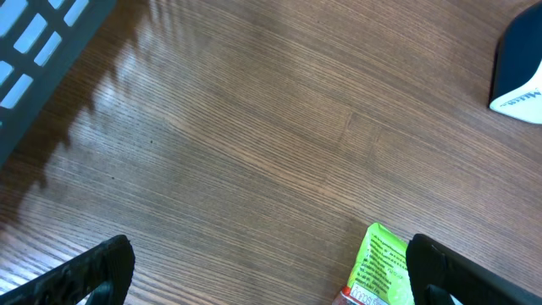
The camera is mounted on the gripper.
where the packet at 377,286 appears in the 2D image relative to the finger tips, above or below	Below.
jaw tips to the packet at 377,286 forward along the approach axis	0.100 m.
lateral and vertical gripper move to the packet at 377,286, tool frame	0.096 m to the right; 0.147 m down.
